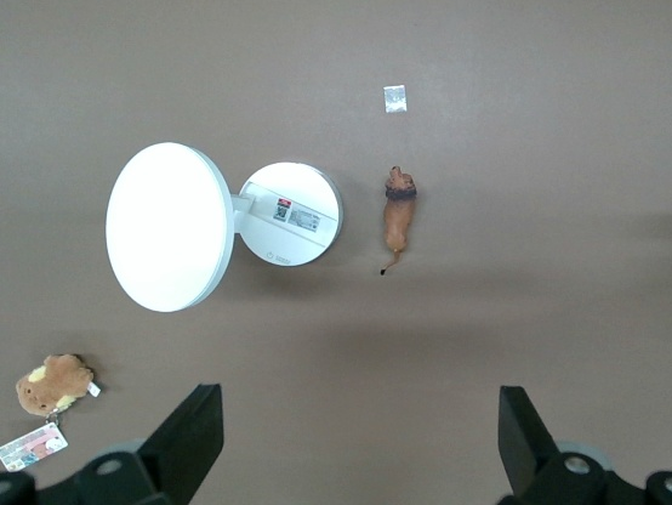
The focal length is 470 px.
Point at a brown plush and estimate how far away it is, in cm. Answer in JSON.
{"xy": [52, 386], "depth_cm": 55.9}
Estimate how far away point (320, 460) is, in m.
0.59
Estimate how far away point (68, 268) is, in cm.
57.5
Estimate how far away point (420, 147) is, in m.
0.55
